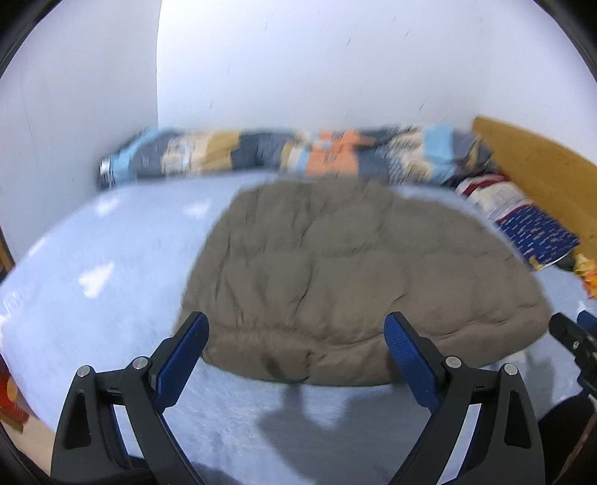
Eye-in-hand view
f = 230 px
In this photo, of the surface at (275, 282) and the surface at (254, 95), the one closer to the camera is the surface at (275, 282).
In this photo, of the surface at (428, 89) and the surface at (126, 278), the one closer to the camera is the surface at (126, 278).
In this photo, of the surface at (250, 138) and the surface at (135, 204), the one closer to the camera is the surface at (135, 204).
The estimated depth of the surface at (142, 158) from the camera is 0.675 metres.
Between the surface at (135, 204) and the surface at (250, 138), the distance is 0.443 metres.
